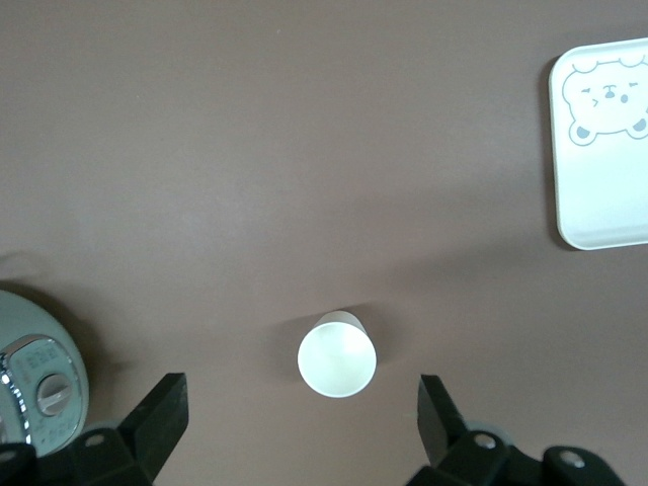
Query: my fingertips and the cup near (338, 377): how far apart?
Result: 0.231 m
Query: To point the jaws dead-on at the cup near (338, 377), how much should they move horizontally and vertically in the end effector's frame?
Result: right 0.021 m, then down 0.084 m
